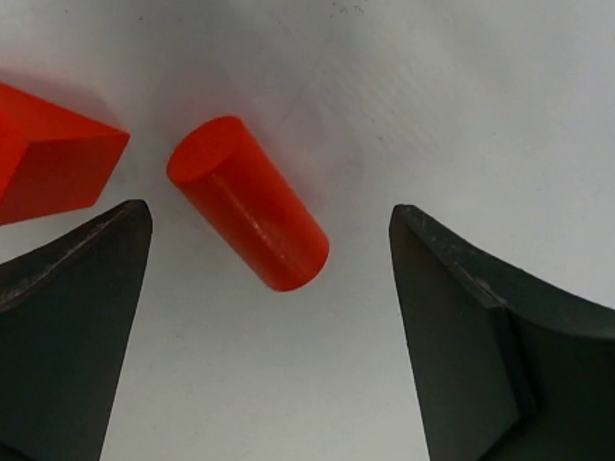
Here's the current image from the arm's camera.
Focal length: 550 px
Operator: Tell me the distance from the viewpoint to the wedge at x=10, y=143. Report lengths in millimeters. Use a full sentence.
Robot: In camera coordinates, the wedge at x=10, y=143 has a depth of 120 millimeters.
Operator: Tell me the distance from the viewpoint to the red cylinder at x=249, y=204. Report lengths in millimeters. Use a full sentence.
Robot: In camera coordinates, the red cylinder at x=249, y=204 has a depth of 142 millimeters.
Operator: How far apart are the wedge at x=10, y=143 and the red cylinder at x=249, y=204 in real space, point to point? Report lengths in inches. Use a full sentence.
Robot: The estimated distance from the red cylinder at x=249, y=204 to the wedge at x=10, y=143 is 2.3 inches.
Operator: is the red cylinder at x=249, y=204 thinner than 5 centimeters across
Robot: Yes.
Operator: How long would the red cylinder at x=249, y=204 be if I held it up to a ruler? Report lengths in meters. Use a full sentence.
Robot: Lengthwise, the red cylinder at x=249, y=204 comes in at around 0.054 meters.
